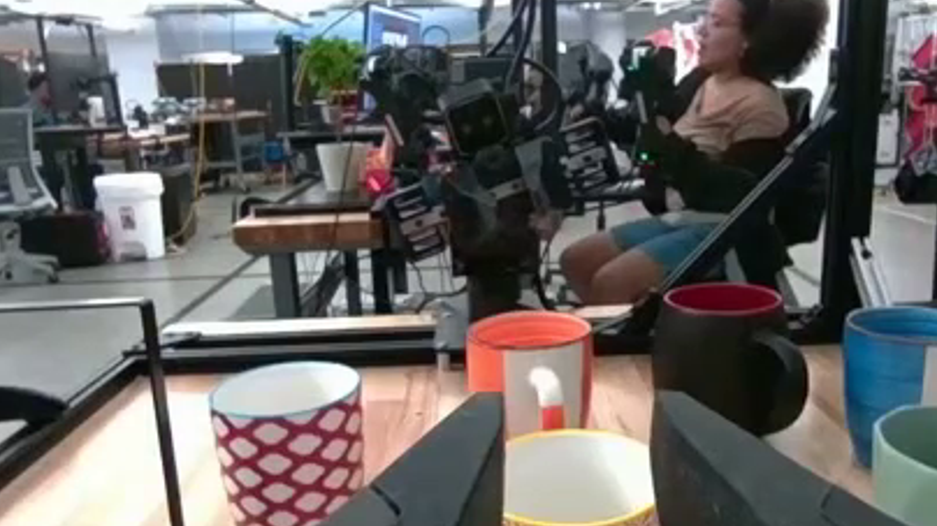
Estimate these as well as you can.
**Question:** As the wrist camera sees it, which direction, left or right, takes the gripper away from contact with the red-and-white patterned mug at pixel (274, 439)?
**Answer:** Right.

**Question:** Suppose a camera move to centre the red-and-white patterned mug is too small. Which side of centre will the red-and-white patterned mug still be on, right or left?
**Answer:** Left.

